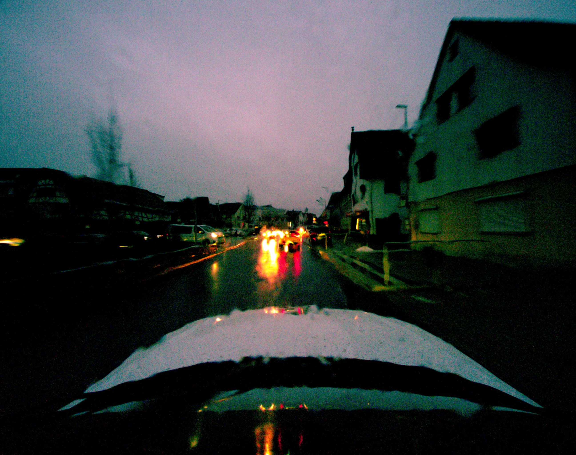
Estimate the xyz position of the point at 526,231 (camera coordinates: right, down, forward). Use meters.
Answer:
(7.10, 0.16, 6.52)

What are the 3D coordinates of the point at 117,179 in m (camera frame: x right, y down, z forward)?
(-6.42, -1.68, 7.90)

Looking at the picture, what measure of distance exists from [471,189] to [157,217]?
5022 cm

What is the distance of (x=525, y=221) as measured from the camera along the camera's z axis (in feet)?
21.5

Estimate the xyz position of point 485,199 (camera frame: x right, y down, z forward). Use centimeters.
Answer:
(706, -95, 788)

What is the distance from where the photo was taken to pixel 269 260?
10.1m

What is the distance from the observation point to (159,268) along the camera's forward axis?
842 cm

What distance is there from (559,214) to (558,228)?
385 millimetres

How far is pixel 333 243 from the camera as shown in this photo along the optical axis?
1974 cm

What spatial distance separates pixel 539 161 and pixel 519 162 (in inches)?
21.2

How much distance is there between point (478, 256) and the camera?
8217 millimetres

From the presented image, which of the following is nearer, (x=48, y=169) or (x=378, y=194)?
(x=378, y=194)

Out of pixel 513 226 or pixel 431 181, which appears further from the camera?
pixel 431 181

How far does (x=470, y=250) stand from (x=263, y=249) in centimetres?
1185

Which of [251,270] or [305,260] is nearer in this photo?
[251,270]

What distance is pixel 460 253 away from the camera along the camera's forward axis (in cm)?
913

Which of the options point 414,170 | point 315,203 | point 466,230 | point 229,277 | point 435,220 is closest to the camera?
point 229,277

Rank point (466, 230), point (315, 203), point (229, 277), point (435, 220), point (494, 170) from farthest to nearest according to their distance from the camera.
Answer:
point (315, 203) > point (435, 220) > point (466, 230) > point (494, 170) > point (229, 277)

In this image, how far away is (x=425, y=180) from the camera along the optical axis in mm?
11387

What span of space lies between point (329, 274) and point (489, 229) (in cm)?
607

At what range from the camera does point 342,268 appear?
7777 millimetres

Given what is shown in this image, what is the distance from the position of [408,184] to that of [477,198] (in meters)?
4.86

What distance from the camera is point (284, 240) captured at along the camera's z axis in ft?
53.8
